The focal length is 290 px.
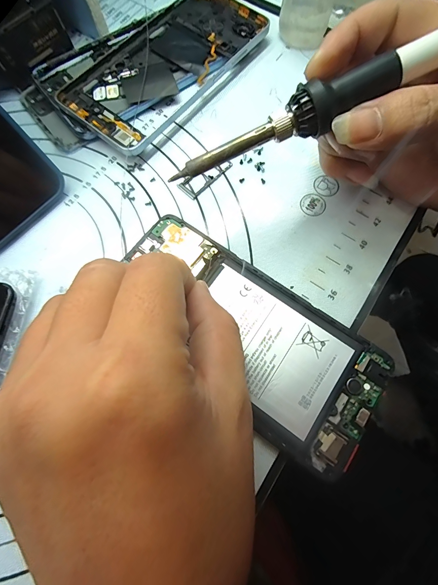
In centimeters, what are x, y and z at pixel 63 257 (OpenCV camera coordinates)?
(-9.6, -2.2, 18.5)

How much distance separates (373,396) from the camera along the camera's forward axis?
151mm

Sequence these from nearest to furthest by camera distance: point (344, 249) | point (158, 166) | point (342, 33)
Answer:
point (342, 33), point (344, 249), point (158, 166)

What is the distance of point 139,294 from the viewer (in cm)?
8.8

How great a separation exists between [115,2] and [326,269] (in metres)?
0.294

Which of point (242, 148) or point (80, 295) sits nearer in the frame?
point (80, 295)

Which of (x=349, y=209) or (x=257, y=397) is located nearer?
(x=257, y=397)

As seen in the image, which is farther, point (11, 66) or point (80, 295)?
point (11, 66)

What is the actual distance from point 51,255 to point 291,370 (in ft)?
0.518

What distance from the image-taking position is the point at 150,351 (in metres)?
0.076

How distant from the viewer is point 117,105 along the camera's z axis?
0.210m

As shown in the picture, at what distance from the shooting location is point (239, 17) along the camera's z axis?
227mm

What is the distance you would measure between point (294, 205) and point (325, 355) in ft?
0.321

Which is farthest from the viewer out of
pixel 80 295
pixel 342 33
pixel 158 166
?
pixel 158 166

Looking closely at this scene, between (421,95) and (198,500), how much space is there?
16.4 centimetres

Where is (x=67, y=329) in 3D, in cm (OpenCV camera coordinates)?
(-4.3, 1.0, 8.5)

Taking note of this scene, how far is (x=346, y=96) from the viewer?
0.406 feet

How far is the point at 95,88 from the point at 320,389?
25.9cm

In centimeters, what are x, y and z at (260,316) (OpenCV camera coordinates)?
(2.3, 1.3, 16.3)

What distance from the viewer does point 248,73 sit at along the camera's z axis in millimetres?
225

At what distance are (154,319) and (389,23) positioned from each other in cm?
16.3

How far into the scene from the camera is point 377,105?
123 mm

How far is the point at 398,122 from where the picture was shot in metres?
0.121
